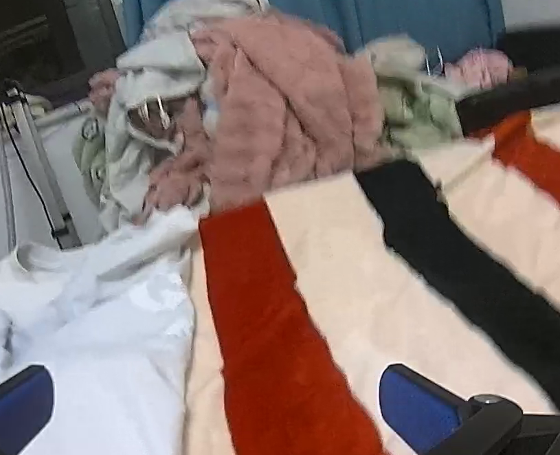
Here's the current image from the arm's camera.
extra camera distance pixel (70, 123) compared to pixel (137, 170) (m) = 0.29
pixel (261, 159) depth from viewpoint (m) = 1.11
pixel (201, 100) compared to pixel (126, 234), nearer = pixel (126, 234)
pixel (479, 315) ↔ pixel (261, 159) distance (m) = 0.78
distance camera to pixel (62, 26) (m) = 1.66
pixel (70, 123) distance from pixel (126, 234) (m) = 1.11
